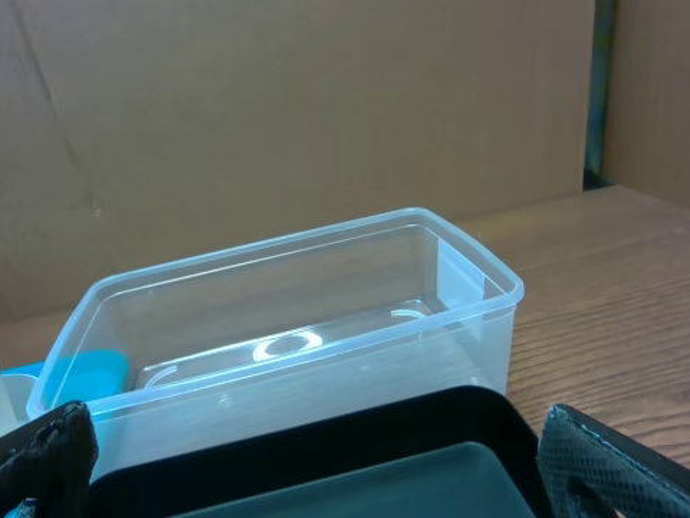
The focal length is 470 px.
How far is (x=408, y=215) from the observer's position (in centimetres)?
43.9

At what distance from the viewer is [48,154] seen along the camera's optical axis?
1.683 feet

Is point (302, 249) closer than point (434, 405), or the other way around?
point (434, 405)

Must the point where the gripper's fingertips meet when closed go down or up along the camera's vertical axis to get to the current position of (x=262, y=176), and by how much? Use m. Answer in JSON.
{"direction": "up", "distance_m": 0.138}

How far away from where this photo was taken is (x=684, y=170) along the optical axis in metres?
0.589

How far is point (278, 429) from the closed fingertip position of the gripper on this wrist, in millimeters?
220

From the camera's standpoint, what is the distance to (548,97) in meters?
0.625

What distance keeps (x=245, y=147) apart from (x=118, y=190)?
0.533 feet

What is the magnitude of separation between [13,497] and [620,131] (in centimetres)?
76.7

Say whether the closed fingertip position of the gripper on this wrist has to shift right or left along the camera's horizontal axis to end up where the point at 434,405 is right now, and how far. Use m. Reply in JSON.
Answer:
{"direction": "right", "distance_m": 0.064}

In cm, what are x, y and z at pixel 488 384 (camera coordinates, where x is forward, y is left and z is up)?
(33.3, -9.9, -8.8)

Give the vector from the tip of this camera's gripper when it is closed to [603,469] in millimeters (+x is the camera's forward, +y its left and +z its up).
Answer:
(-17, -48, 0)

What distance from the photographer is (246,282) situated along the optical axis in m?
0.435

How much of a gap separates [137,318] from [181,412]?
0.593 ft

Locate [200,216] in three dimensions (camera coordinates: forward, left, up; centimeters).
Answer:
(58.4, 18.5, 5.4)

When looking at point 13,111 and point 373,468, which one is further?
point 13,111

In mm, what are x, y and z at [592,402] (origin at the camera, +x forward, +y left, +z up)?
(339, -174, -101)

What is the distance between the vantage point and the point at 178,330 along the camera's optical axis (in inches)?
17.18

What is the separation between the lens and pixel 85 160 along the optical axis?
52.5 centimetres

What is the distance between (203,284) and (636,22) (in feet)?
2.004

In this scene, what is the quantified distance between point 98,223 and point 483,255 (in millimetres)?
461

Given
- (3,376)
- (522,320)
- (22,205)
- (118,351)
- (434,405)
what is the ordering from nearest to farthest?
(434,405) < (3,376) < (118,351) < (522,320) < (22,205)

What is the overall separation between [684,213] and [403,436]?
0.501 m

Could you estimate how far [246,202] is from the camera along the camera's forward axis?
1.937ft

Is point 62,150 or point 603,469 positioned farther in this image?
point 62,150

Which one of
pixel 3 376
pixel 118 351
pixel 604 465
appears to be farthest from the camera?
pixel 118 351

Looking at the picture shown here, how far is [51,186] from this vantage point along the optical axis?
0.528 m
